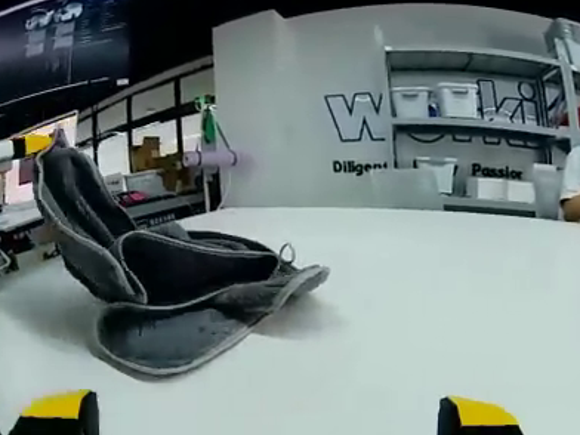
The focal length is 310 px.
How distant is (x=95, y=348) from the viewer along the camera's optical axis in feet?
0.79

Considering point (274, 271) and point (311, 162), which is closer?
point (274, 271)

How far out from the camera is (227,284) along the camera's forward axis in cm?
35.2

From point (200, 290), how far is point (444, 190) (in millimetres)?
2174

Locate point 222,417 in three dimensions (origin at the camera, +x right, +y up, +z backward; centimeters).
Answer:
(-4.2, -12.9, -16.9)

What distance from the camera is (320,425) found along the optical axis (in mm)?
162

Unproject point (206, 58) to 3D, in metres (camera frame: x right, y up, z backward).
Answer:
(-1.015, 2.044, -3.501)

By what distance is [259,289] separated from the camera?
304 millimetres

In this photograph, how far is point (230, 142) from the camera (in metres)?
2.87

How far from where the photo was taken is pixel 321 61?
262.0 centimetres

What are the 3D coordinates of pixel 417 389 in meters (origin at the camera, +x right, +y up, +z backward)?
(0.095, -0.121, -0.187)

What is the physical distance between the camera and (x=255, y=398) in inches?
7.46

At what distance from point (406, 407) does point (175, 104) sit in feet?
14.10

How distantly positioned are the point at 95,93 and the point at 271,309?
72.4 centimetres

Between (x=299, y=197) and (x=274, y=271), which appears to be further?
(x=299, y=197)

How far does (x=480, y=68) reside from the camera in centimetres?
202.6

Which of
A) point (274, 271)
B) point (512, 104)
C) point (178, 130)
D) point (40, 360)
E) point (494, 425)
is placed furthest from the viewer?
point (178, 130)

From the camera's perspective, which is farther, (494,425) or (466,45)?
(466,45)

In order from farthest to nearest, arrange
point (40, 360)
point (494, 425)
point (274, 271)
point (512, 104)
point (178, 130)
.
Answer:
point (178, 130)
point (512, 104)
point (274, 271)
point (40, 360)
point (494, 425)

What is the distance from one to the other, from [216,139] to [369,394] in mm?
2558

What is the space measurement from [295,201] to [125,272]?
2.61 metres

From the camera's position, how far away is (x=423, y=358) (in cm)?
22.5

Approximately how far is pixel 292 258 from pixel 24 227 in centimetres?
55.9
